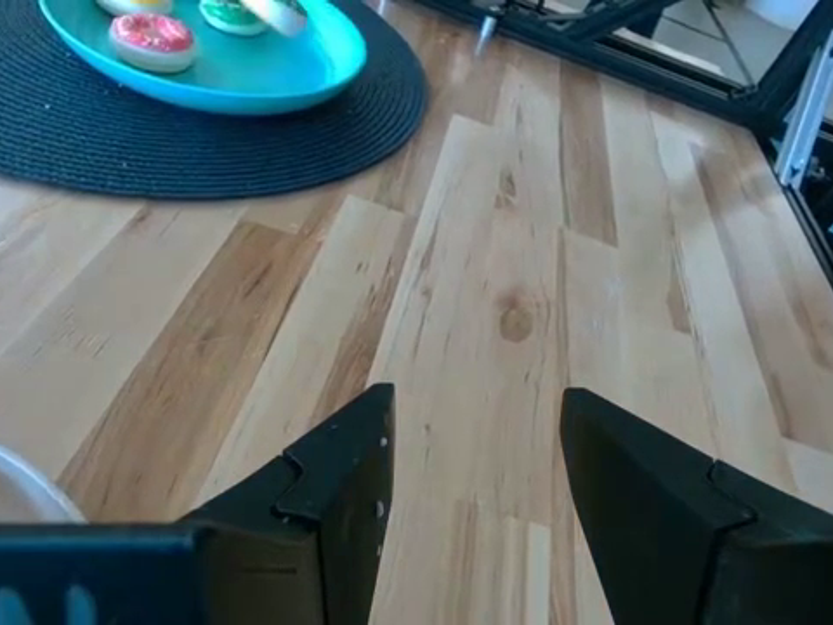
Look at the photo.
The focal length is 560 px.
Q: Which direction in the picture, right or left, would the pink iced donut at pixel [151, 37] travel if it were pushed directly toward the gripper?
[A] left
[B] right
A: [B] right
Q: Which border of the image, right or left, is nearer to the pink iced donut at pixel [151, 37]?
[A] left
[B] right
A: [A] left
